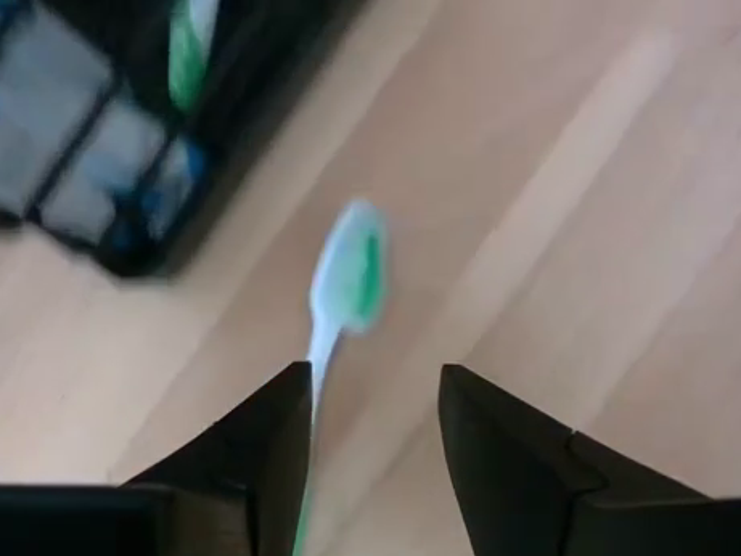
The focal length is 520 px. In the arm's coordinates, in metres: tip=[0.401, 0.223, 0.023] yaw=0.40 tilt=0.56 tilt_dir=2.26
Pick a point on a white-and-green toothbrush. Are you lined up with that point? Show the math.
White-and-green toothbrush: pixel (349, 280)
Spot straight below the gripper: (383, 385)
Error right in the picture ~ -0.008 m
Error up in the picture ~ 0.027 m
Picture right, in the arm's axes = (cos(yaw), sin(yaw)) = (cos(0.40), sin(0.40)) = (0.921, 0.389)
Picture up, in the arm's axes = (-sin(yaw), cos(yaw)) = (-0.389, 0.921)
Move = error right * picture right + error up * picture up = -0.008 * (0.921, 0.389) + 0.027 * (-0.389, 0.921) = (-0.018, 0.022) m
Goal = tip + move = (0.401, 0.223) + (-0.018, 0.022) = (0.383, 0.245) m
Length of the move = sqrt((-0.018)**2 + 0.022**2) = 0.028 m
Lined up (within 0.02 m)? 0.028 >= 0.02, so no
